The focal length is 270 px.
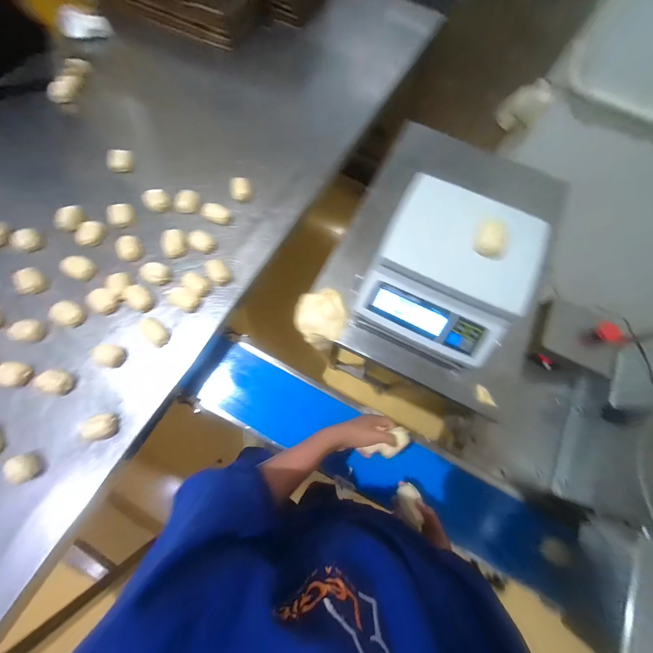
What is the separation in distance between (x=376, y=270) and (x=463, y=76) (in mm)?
1192

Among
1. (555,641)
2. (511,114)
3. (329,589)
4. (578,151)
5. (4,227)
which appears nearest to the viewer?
(329,589)

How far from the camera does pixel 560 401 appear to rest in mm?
705

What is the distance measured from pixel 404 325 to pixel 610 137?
780mm

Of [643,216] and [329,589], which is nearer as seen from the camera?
[329,589]

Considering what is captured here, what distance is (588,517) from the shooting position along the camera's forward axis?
0.526 metres

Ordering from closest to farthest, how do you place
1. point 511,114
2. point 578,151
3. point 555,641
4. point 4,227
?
point 555,641 → point 4,227 → point 578,151 → point 511,114

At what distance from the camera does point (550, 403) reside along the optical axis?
70.9cm

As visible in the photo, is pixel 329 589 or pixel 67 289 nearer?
pixel 329 589

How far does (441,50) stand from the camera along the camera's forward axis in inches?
42.67

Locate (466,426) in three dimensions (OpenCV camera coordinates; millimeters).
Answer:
(357, 254, 699)

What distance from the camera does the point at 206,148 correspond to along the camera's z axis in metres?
0.751

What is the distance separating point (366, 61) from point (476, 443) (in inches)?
60.79

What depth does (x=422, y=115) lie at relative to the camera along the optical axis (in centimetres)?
125.5

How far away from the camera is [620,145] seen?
2.248 ft

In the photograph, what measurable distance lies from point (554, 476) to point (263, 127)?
3.859 ft

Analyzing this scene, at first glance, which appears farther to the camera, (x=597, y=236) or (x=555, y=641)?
(x=597, y=236)

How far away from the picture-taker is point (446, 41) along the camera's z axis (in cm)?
106.1

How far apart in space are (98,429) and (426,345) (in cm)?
63.7

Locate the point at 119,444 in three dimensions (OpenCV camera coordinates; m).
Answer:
(-0.401, 0.228, 0.533)

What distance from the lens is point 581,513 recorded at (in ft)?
1.755

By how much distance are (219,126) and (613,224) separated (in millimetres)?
1290

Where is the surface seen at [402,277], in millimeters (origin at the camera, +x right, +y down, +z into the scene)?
(128, -82, 460)
